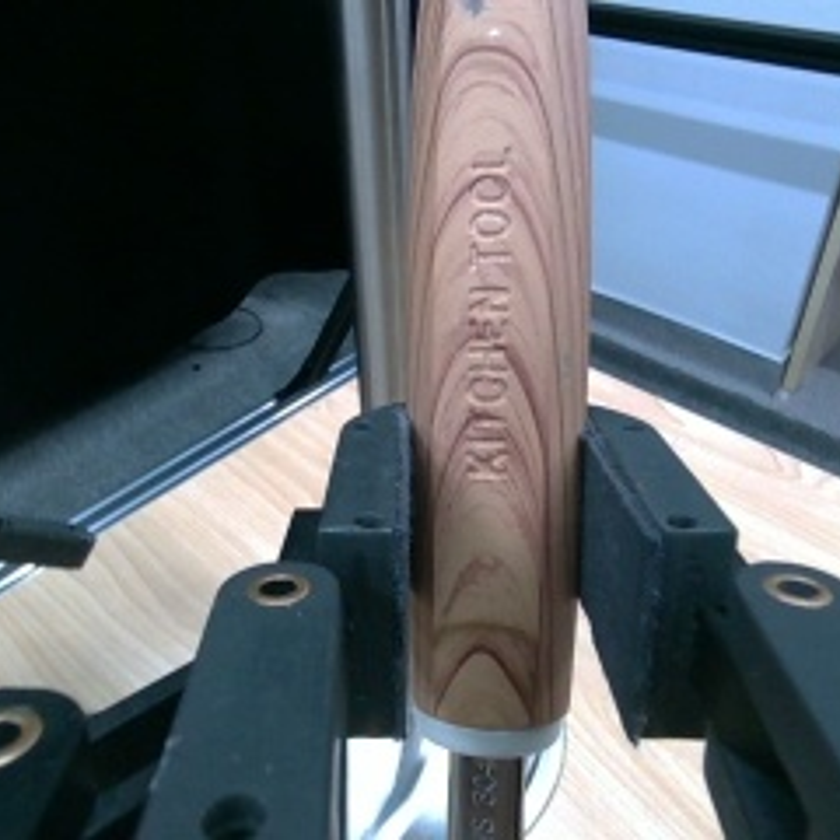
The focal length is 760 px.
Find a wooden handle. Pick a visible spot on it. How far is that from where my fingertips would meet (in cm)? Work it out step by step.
Where the fingertips would meet: pixel (485, 478), depth ≈ 11.2 cm
Wooden handle: pixel (502, 190), depth ≈ 9.3 cm
Ahead = object depth − fingertip depth = 9.3 − 11.2 = -1.9 cm
Right of the fingertips ≈ 0.1 cm
Down from the fingertips ≈ -3.6 cm
Total distance = √(ahead² + right² + down²) = √((-1.9)² + 0.1² + (-3.6)²) = 4.1 cm
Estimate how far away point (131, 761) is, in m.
0.064
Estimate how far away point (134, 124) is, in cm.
130.1
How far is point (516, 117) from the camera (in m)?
0.092
